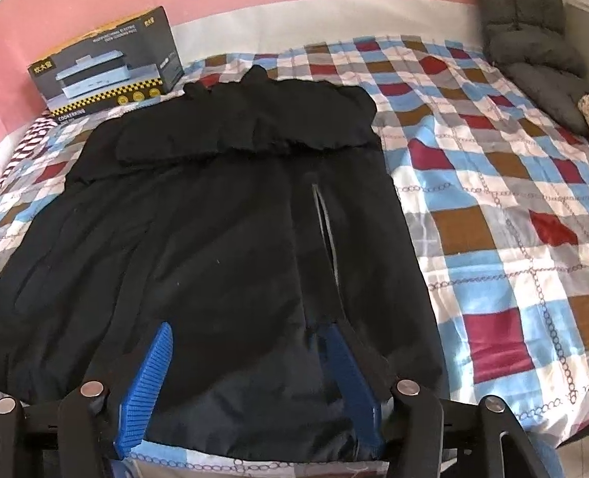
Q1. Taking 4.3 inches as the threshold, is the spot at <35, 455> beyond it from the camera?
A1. No.

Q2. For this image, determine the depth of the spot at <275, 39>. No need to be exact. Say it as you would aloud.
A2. Thirty-two inches.

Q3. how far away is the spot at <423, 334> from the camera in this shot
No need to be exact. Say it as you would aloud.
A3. Nine inches.

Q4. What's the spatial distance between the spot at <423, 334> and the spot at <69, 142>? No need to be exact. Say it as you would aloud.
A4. Thirty-four inches.

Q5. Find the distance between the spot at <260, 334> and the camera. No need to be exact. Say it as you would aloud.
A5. Nine inches.

